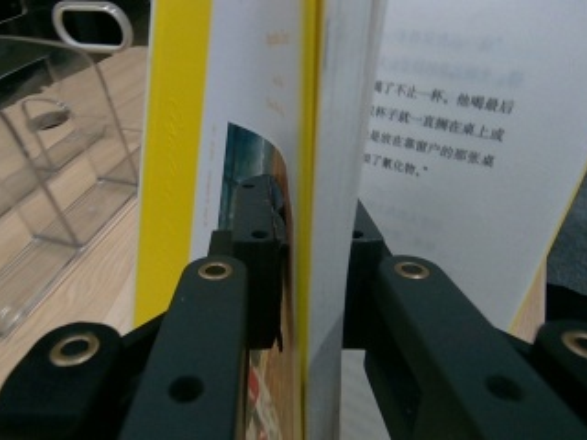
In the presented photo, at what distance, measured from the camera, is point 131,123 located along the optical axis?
43.8 centimetres

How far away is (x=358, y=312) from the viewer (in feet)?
0.28

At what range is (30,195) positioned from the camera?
0.34 m

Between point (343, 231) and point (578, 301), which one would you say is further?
point (578, 301)

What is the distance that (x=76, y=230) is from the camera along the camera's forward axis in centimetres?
30.8

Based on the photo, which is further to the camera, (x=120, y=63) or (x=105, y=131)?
(x=120, y=63)

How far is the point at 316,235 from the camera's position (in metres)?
0.07

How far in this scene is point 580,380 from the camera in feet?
0.19

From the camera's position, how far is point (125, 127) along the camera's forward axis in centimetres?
43.2

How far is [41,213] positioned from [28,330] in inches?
4.79

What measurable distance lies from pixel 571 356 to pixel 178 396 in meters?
0.06

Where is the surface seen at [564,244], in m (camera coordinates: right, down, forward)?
(0.743, 0.068, 1.147)

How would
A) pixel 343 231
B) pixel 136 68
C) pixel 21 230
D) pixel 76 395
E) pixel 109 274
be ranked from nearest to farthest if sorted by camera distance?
1. pixel 76 395
2. pixel 343 231
3. pixel 109 274
4. pixel 21 230
5. pixel 136 68

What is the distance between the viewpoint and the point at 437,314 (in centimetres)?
6.6

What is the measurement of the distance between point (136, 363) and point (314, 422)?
0.127 feet

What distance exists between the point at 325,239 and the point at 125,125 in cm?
42.6

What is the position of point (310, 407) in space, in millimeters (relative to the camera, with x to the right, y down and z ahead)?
(3, 38, 81)
